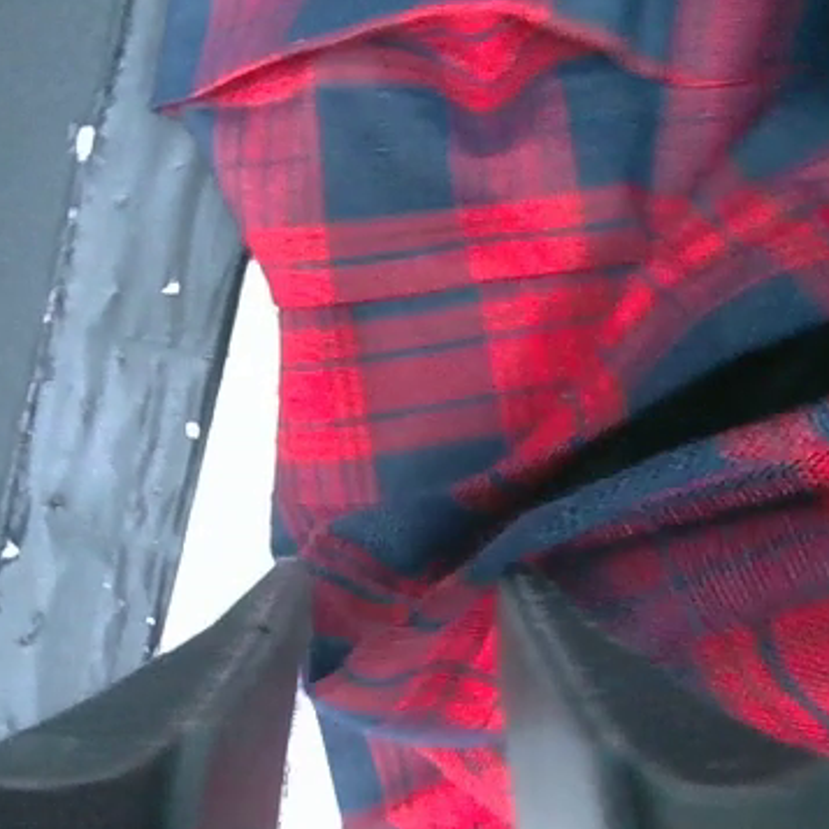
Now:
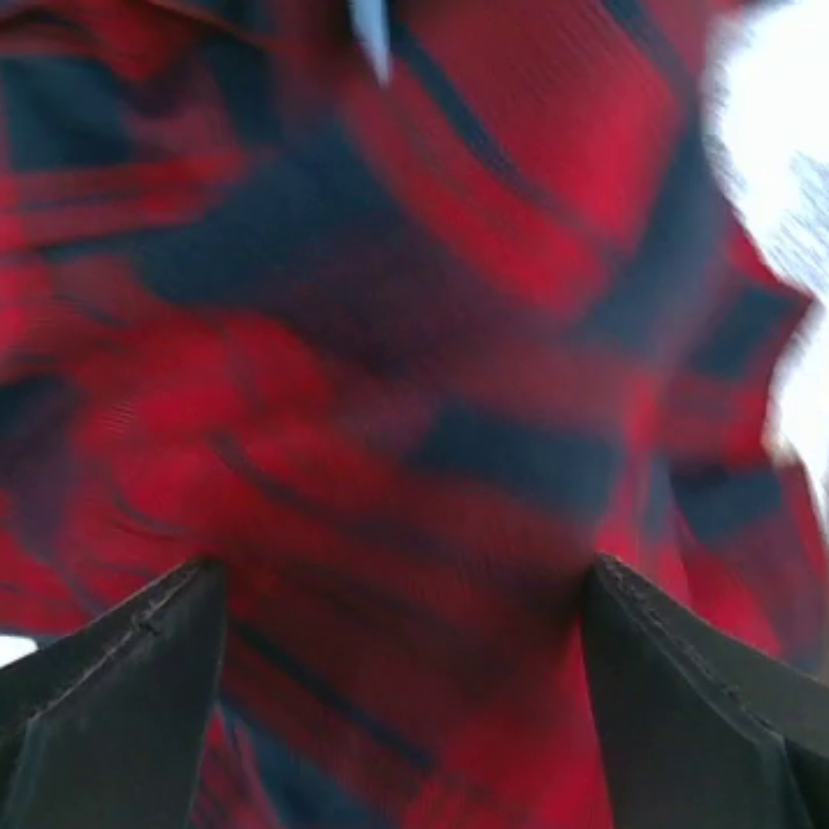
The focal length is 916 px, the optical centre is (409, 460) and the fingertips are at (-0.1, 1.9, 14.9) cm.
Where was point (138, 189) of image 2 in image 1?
[459, 239]
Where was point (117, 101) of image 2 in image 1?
[445, 134]
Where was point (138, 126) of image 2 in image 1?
[463, 164]
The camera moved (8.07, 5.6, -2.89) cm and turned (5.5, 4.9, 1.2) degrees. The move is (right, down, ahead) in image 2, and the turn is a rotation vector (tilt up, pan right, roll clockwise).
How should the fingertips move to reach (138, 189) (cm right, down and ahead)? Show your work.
Same point in image 1: (459, 239)
Lens distortion: small
With the camera's turn undone = (459, 239) rotated by (-5.5, -4.9, -1.2) degrees = (377, 330)
Shift in x = 377 - 138 = 239 px
Pixels from centre = 377 - 409 = -32 px
Depth = (focal length · move right - pixels from centre · move ahead) / shift = (916 · 8.07 - (-32) · (-2.89)) / 239 = (7392.12 - 92.48) / 239 = 7299.64 / 239 = 30.5 cm
Right of the camera = (x - centre x) · depth / focal length = (138 - 409) · 30.5 / 916 = -9.0 cm
Down from the camera = (y - centre y) · depth / focal length = (189 - 460) · 30.5 / 916 = -9.0 cm
From the fingertips = (right, down, depth) - fingertips = (-9.0, -9.0, 30.5) - (-0.1, 1.9, 14.9) = (-8.9, -10.9, 15.6) cm
If I closed now, would that point be between the fingertips? no
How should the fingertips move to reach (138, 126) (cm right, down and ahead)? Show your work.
Same point in image 1: (463, 164)
Lens distortion: small
With the camera's turn undone = (463, 164) rotated by (-5.5, -4.9, -1.2) degrees = (379, 259)
Shift in x = 379 - 138 = 241 px
Pixels from centre = 379 - 409 = -30 px
Depth = (focal length · move right - pixels from centre · move ahead) / shift = (916 · 8.07 - (-30) · (-2.89)) / 241 = (7392.12 - 86.7) / 241 = 7305.42 / 241 = 30.3 cm
Right of the camera = (x - centre x) · depth / focal length = (138 - 409) · 30.3 / 916 = -9.0 cm
Down from the camera = (y - centre y) · depth / focal length = (126 - 460) · 30.3 / 916 = -11.0 cm
From the fingertips = (right, down, depth) - fingertips = (-9.0, -11.0, 30.3) - (-0.1, 1.9, 14.9) = (-8.9, -12.9, 15.4) cm
If I closed now, would that point be between the fingertips? no
